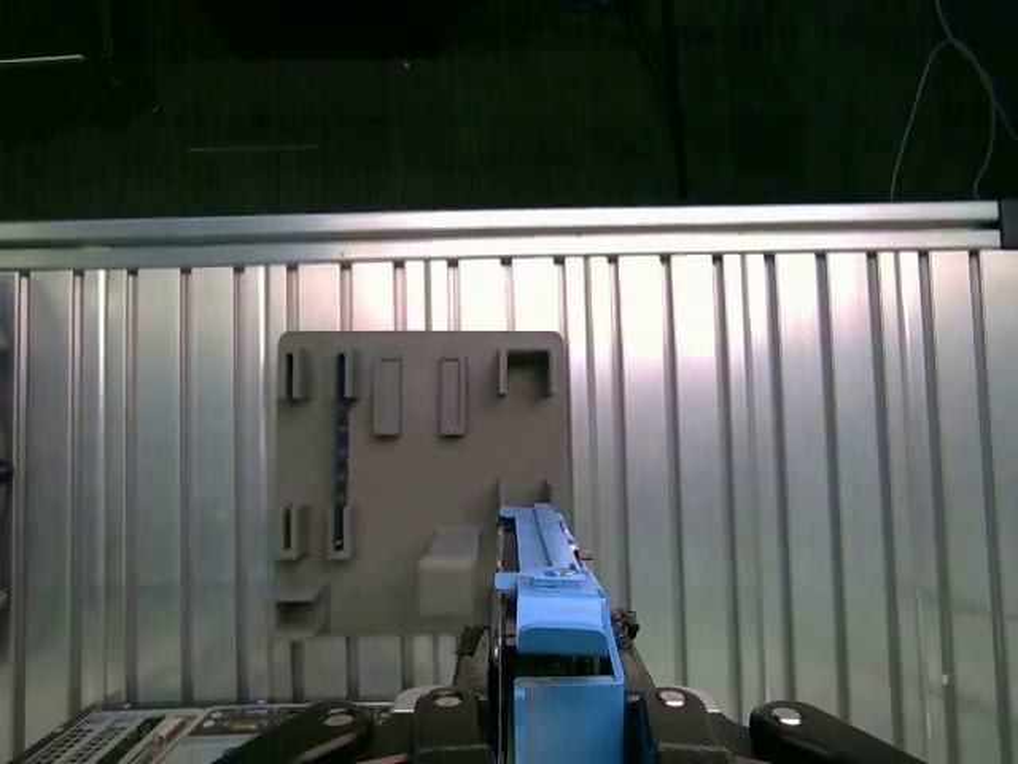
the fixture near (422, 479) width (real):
21.3 centimeters
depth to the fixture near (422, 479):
44.9 centimeters
